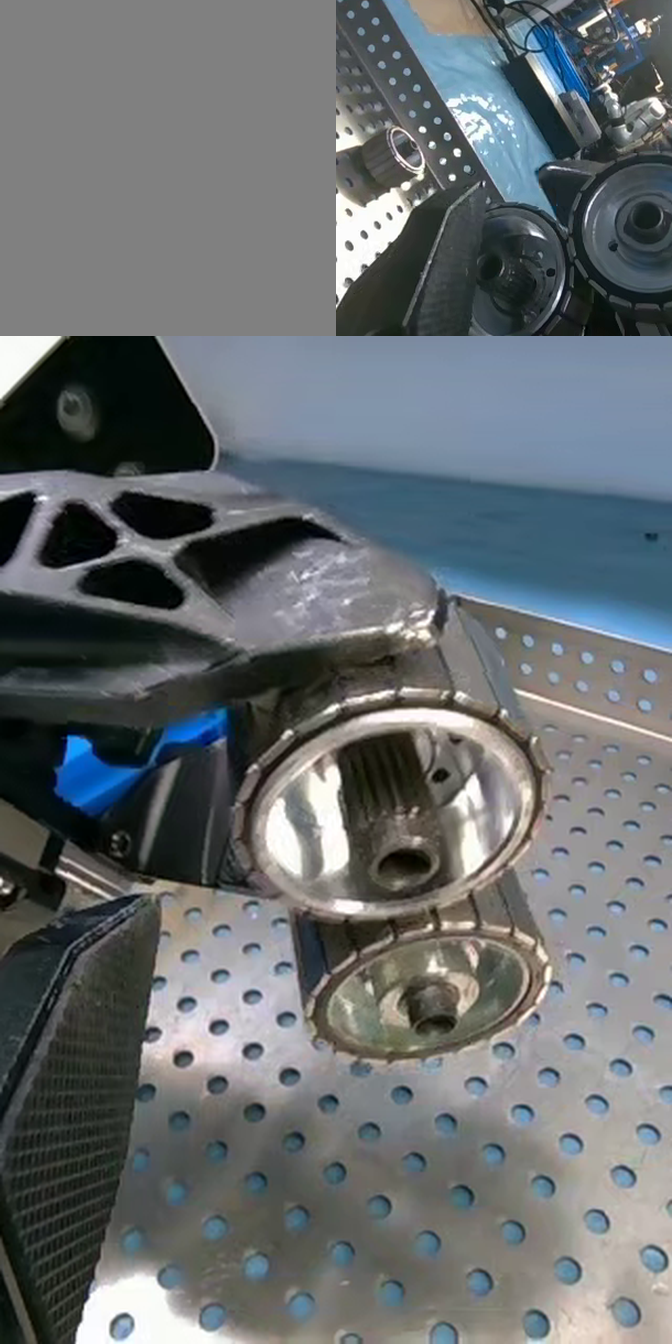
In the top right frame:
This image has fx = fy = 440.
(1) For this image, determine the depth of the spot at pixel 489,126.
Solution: 0.539 m or so.
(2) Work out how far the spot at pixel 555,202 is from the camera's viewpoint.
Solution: Roughly 0.146 m from the viewpoint.
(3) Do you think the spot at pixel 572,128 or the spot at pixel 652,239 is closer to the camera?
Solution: The spot at pixel 652,239, it seems.
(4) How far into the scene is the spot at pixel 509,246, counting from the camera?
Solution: It's roughly 0.109 m from the lens.
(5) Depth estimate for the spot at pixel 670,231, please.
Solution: Looks like 0.091 m.
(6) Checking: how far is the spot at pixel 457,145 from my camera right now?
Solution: That's 0.345 m.
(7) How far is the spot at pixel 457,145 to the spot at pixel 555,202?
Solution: It comes to 0.207 m.
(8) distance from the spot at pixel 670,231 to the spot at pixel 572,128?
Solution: Close to 0.724 m.
